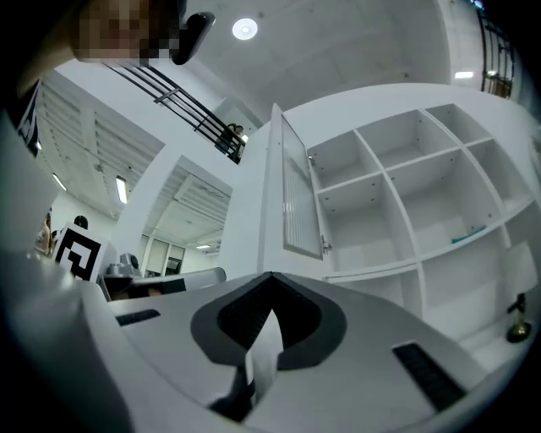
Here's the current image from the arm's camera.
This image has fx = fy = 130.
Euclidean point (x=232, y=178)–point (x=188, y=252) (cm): 598.8
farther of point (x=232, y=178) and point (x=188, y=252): point (x=188, y=252)
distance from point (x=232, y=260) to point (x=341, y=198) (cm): 100.8
